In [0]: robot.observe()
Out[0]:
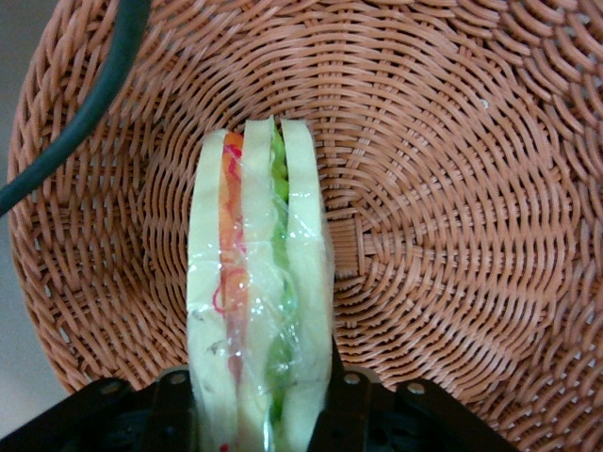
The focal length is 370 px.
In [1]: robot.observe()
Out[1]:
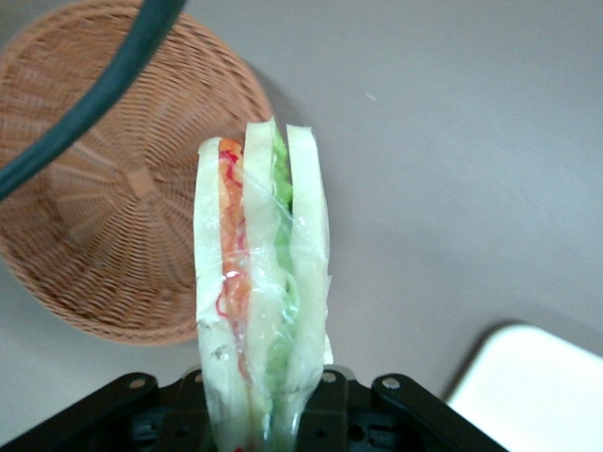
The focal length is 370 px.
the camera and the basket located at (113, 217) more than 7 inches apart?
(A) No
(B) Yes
(B)
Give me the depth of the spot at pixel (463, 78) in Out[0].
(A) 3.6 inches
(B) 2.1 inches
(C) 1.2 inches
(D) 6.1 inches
(D)
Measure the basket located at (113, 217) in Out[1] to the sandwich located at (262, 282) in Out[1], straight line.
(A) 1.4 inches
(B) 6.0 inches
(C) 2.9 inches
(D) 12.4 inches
(D)
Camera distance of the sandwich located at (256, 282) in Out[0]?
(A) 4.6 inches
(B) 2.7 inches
(A)
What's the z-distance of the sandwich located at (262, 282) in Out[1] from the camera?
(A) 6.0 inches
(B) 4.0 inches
(B)
